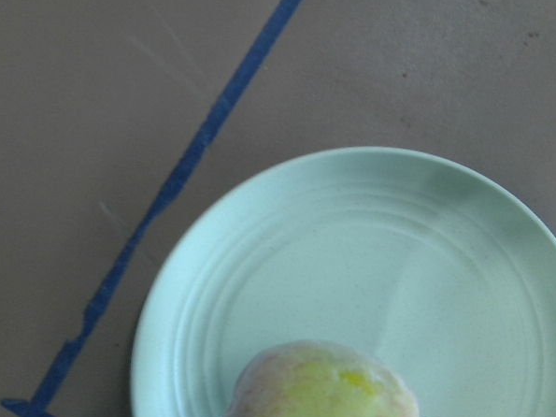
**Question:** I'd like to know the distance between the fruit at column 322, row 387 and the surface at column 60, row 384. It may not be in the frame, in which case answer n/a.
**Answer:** 16.6 cm

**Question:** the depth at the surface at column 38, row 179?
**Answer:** 23.8 cm

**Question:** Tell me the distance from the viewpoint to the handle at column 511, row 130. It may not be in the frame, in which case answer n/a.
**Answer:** n/a

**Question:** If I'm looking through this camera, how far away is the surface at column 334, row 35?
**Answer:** 23.9 cm

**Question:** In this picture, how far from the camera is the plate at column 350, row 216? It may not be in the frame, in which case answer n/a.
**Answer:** 23.2 cm

